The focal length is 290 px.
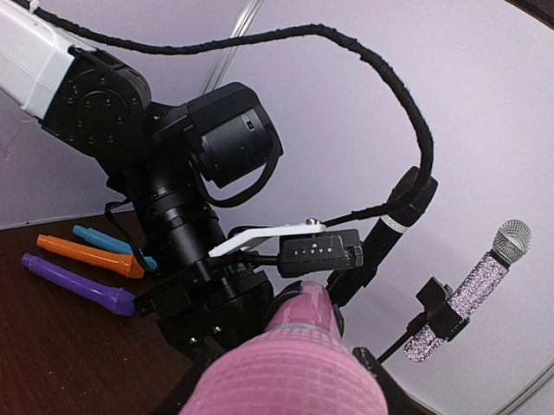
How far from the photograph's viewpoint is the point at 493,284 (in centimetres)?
29.4

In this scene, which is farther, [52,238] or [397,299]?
[397,299]

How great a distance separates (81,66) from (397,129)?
1.970 feet

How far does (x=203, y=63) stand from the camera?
72.3 cm

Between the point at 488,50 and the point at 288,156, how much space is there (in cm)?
55.1

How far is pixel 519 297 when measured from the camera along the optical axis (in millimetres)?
495

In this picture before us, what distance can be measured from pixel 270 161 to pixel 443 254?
53.4 cm

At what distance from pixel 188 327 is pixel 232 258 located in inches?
2.15

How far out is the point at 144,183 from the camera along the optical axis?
195 millimetres

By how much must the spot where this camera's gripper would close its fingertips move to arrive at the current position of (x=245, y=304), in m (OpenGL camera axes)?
(-0.023, -0.006, -0.080)

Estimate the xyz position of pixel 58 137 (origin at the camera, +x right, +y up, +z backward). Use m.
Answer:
(-0.143, 0.044, -0.148)

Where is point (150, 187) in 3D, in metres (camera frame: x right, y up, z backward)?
(-0.093, 0.013, -0.195)

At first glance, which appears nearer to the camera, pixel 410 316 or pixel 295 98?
pixel 410 316

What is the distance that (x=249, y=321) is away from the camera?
6.82 inches

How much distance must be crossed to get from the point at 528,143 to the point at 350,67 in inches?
17.56

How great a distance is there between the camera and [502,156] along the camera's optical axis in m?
0.50

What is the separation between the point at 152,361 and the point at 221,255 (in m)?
0.36

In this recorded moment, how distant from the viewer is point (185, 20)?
582 mm

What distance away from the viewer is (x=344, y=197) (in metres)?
0.67

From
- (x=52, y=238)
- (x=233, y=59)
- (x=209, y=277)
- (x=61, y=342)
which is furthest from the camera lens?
(x=233, y=59)

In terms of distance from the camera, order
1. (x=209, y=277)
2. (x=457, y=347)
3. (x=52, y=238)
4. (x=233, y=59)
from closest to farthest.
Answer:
1. (x=209, y=277)
2. (x=52, y=238)
3. (x=457, y=347)
4. (x=233, y=59)

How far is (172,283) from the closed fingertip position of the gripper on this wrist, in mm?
95

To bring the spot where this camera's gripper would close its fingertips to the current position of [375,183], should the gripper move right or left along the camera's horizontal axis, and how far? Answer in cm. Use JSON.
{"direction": "right", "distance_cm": 20.8}

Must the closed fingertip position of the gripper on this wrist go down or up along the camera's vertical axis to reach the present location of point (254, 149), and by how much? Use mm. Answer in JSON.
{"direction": "up", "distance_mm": 94}

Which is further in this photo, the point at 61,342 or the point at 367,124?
the point at 367,124

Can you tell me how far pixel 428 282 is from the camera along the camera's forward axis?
15.36 inches

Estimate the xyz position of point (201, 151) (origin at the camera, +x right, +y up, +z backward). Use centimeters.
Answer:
(-5.4, 3.6, -19.3)
